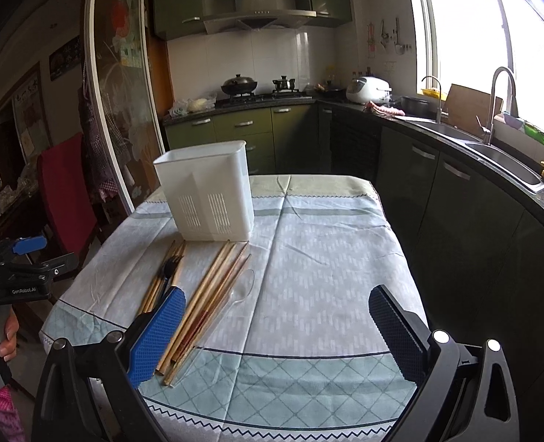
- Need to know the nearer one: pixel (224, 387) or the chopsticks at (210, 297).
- Pixel (224, 387).
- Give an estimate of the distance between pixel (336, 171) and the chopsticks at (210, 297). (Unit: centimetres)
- 155.3 cm.
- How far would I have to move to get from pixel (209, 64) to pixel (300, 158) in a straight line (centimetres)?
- 133.5 cm.
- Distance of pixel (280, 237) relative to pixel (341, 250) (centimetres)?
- 10.7 cm.
